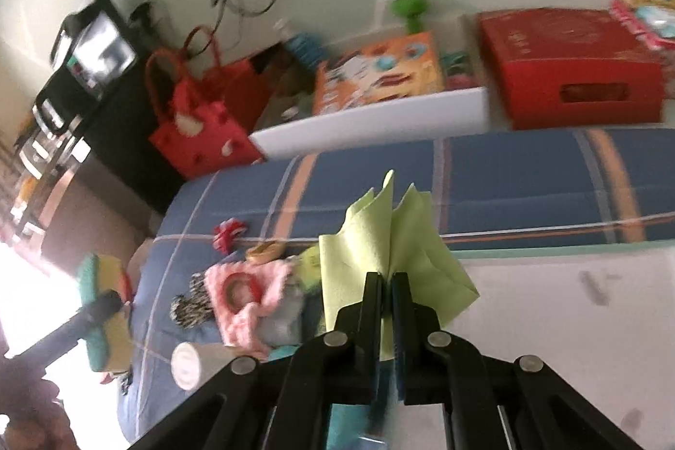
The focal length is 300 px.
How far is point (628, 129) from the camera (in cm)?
31.6
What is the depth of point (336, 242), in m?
0.153
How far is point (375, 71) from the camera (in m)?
0.504
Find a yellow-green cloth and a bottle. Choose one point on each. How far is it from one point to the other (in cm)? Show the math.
Yellow-green cloth: at (377, 238), depth: about 13.2 cm
Bottle: at (305, 46), depth: about 60.8 cm
Difference across the image: about 41.8 cm
Depth difference = 60.8 - 13.2 = 47.6 cm
Total distance = sqrt(difference across the image^2 + depth difference^2) = sqrt(41.8^2 + 47.6^2) = 63.3 cm
